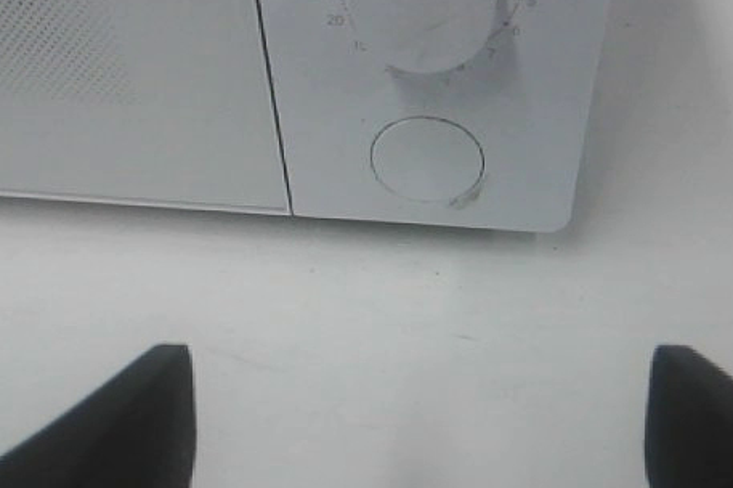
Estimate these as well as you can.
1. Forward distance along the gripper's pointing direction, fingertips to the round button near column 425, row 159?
The round button near column 425, row 159: 135 mm.
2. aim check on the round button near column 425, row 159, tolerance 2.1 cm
yes
